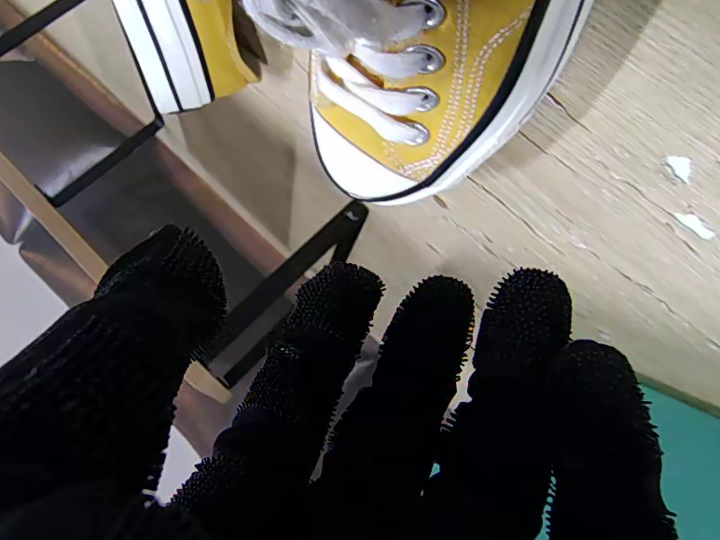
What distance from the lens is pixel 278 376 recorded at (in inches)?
4.52

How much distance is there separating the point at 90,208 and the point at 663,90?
562 millimetres

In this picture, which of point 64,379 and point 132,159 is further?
point 132,159

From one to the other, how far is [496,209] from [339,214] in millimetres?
120

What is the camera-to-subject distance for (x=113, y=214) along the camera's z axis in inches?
22.16

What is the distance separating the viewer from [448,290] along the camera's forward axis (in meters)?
0.124

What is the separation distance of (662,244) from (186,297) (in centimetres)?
18.5

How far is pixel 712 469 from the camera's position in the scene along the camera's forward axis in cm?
22.8

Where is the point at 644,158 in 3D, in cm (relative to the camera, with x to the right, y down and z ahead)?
(9.4, -3.7, 18.2)

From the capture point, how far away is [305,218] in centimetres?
45.1

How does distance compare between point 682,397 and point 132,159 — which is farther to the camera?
point 132,159

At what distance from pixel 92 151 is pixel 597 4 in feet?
2.010

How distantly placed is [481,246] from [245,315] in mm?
147

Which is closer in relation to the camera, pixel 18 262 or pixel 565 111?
pixel 565 111

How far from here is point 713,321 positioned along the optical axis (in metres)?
0.212

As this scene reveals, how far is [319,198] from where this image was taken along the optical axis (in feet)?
1.319

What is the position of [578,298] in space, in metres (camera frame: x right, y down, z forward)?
(0.104, 0.014, 0.262)

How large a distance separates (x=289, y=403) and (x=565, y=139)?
0.147 m

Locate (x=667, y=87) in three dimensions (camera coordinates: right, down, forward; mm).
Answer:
(88, -53, 159)

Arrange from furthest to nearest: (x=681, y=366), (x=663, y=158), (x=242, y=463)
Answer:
(x=681, y=366), (x=663, y=158), (x=242, y=463)

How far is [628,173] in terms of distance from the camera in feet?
0.627

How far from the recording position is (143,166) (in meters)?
0.591

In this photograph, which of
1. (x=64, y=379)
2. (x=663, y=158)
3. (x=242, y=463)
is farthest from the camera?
(x=663, y=158)
